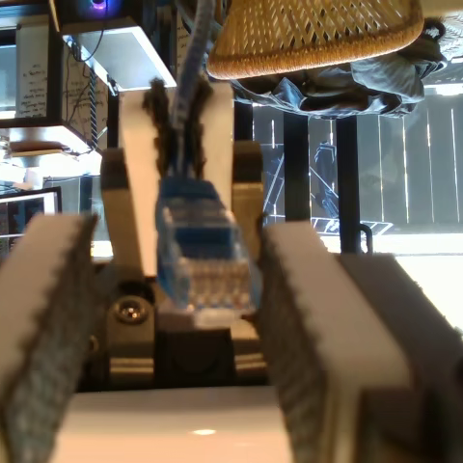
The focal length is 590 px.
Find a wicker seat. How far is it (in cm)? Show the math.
Location: (268, 36)
Edges: (218, 39), (415, 39)
Size in the image = 415 - 218 = 197 px
Physical size ≈ 37.6 cm
Depth = focal length · physical size / size in the image = 590 · 37.6 / 197 = 112.6 cm
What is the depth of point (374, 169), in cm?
260.6
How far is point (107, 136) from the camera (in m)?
2.017
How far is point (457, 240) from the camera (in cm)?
252.5
